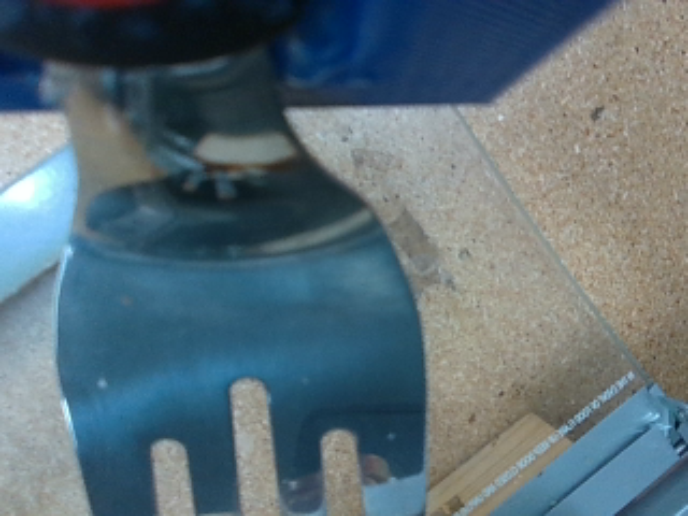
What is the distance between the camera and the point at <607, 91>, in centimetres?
Its depth is about 26.0 centimetres.
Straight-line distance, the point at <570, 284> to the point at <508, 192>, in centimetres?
Best guess: 4.6 centimetres.
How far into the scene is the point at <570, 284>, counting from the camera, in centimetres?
Its depth is about 26.3 centimetres.
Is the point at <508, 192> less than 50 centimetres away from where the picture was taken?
Yes.
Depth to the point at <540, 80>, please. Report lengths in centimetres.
The point at <540, 80> sits about 25.6 centimetres away.
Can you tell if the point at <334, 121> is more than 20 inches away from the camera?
No.
